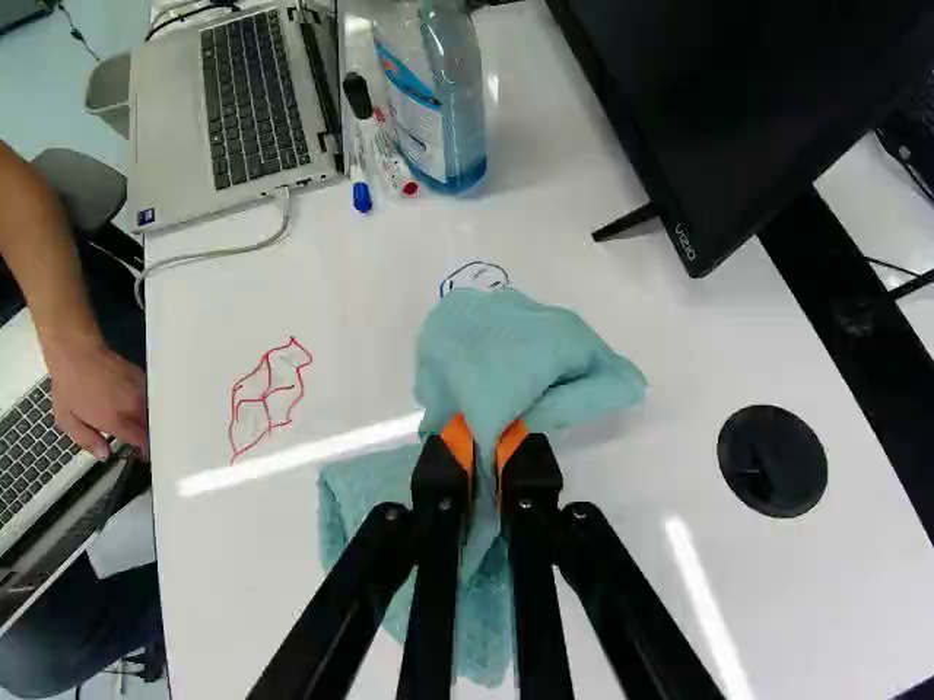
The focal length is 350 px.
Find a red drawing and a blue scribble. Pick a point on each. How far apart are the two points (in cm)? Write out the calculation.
Red drawing: pixel (270, 397), depth ≈ 31.1 cm
Blue scribble: pixel (476, 276), depth ≈ 33.9 cm
Offset across the image ≈ 21.7 cm
Depth offset = 33.9 − 31.1 = 2.8 cm
Total distance = √(offset across the image² + depth offset²) = √(21.7² + 2.8²) = 21.9 cm
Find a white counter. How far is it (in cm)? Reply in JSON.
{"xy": [613, 299], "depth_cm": 32.9}
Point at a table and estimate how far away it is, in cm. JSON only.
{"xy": [657, 454], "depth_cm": 28.8}
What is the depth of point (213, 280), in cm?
34.4
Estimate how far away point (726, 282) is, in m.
0.332
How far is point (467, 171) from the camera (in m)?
0.340
